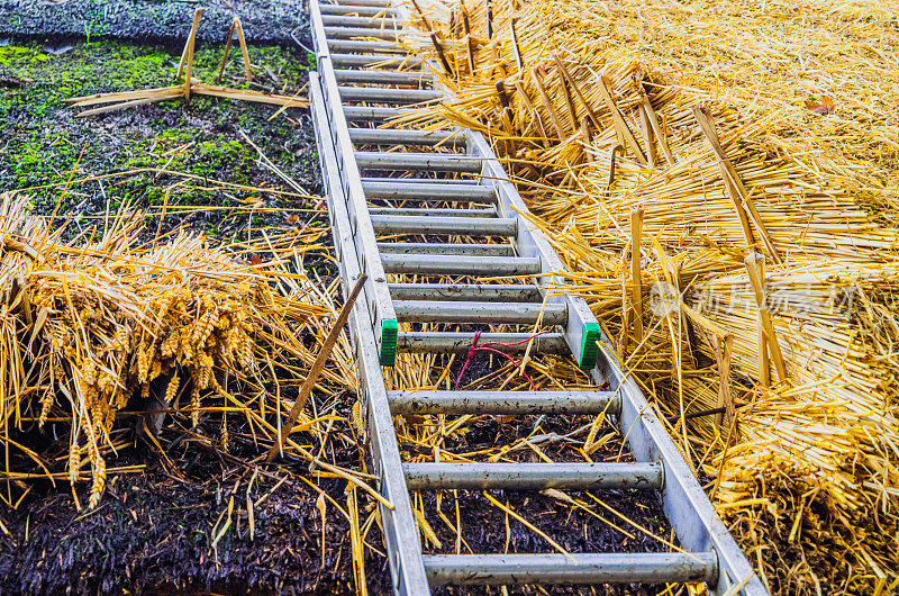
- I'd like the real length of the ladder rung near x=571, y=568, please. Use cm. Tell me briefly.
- Approximately 36 cm.
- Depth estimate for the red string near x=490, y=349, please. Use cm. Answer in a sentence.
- I'd estimate 156 cm.
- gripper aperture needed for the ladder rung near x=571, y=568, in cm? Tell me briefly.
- 3 cm or so.
